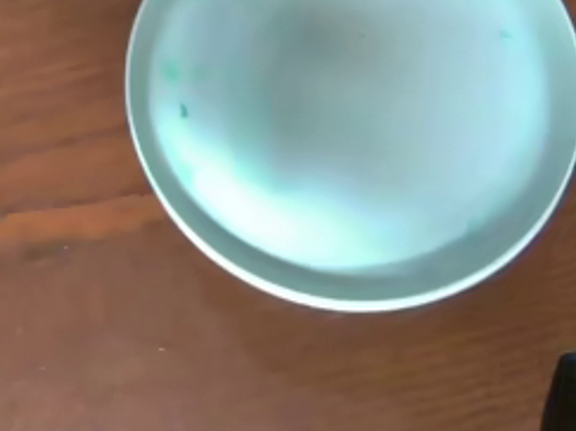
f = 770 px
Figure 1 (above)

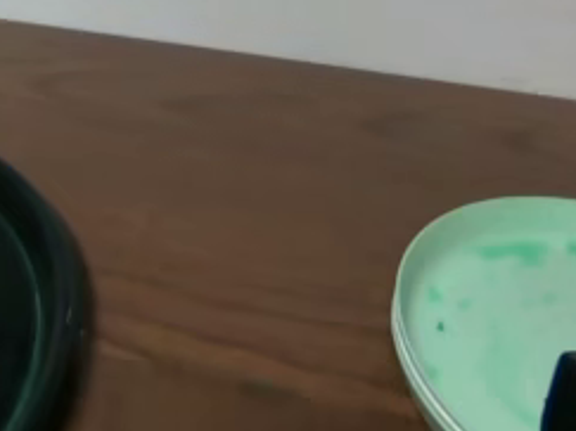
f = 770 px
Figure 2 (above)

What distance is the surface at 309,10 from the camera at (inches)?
22.9 inches
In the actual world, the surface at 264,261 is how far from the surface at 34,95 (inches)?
8.8 inches
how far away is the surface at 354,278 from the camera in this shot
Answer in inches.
15.6 inches
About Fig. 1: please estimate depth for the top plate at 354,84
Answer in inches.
13.5 inches
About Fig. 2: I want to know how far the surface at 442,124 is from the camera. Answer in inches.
21.5 inches
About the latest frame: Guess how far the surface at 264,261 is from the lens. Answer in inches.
15.6 inches
